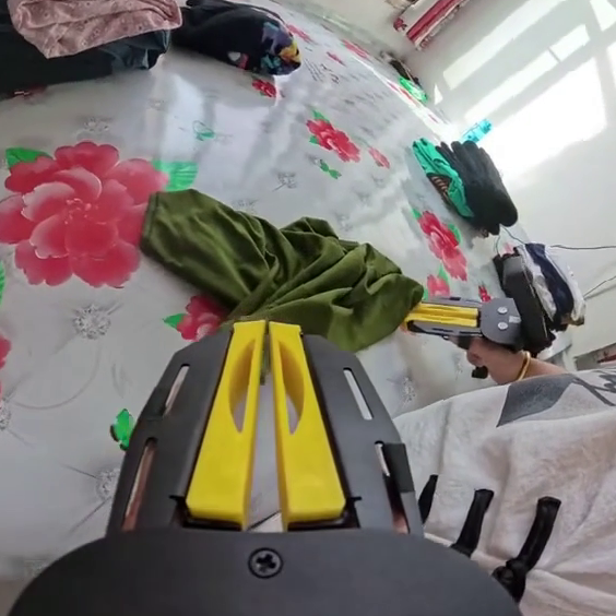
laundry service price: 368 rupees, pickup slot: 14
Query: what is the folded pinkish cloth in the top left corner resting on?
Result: some dark folded fabric
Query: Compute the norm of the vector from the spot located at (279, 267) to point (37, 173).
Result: 29.0 centimeters
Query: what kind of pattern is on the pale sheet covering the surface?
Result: it has big red and pink flowers with green leaves.
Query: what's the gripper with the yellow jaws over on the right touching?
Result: a piece of olive green fabric
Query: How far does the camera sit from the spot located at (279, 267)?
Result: 33.5 centimeters
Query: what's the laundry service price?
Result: 368 rupees
